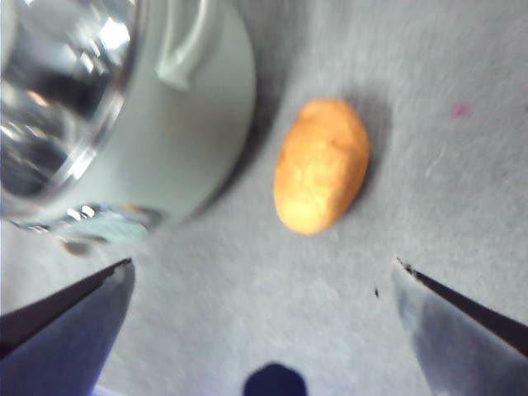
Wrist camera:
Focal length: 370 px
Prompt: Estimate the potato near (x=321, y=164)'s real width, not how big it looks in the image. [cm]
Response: I'd say 6.1 cm.

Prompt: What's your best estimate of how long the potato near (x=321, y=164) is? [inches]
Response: I'd say 3.7 in.

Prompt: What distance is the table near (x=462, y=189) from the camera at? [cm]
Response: The depth is 23.9 cm.

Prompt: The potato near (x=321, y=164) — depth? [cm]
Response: Roughly 23.3 cm from the viewpoint.

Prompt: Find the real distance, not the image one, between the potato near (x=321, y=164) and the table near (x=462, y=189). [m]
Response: Roughly 0.092 m in a straight line.

